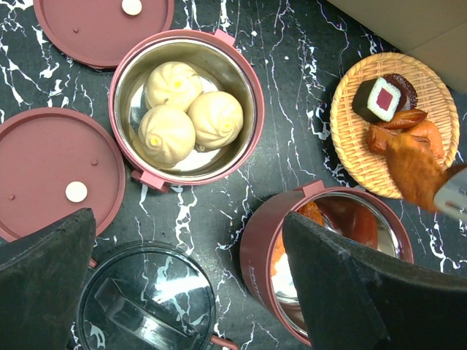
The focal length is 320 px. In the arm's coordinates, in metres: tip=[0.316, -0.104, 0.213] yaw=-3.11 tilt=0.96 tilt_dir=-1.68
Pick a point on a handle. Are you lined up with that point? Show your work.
Handle: pixel (141, 321)
Where the gripper would land if lowered vertically: (154, 206)
Gap right in the image ≈ -0.015 m
Gap up in the image ≈ -0.104 m
Image right, in the arm's axes = (cos(yaw), sin(yaw)) = (cos(-3.11), sin(-3.11)) = (-1.000, -0.032)
Image up, in the arm's axes = (-sin(yaw), cos(yaw)) = (0.032, -1.000)
Move = gap right × image right + gap up × image up = -0.015 × (-1.000, -0.032) + (-0.104) × (0.032, -1.000) = (0.012, 0.104) m
New position = tip + move = (0.316, -0.104) + (0.012, 0.104) = (0.328, 0.000) m
Distance to move = √(0.012² + 0.104²) = 0.105 m
Lined up (within 0.02 m)? 0.105 ≥ 0.02, so no
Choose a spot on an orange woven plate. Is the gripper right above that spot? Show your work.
Orange woven plate: pixel (353, 146)
Where the gripper would land if lowered vertically: (154, 206)
Gap right in the image ≈ 0.234 m
Gap up in the image ≈ 0.072 m
Image right, in the arm's axes = (cos(yaw), sin(yaw)) = (cos(-3.11), sin(-3.11)) = (-1.000, -0.032)
Image up, in the arm's axes = (-sin(yaw), cos(yaw)) = (0.032, -1.000)
Move = gap right × image right + gap up × image up = 0.234 × (-1.000, -0.032) + 0.072 × (0.032, -1.000) = (-0.232, -0.079) m
New position = tip + move = (0.316, -0.104) + (-0.232, -0.079) = (0.084, -0.183) m
Distance to move = √((-0.232)² + (-0.079)²) = 0.245 m
Lined up (within 0.02 m)? 0.245 ≥ 0.02, so no
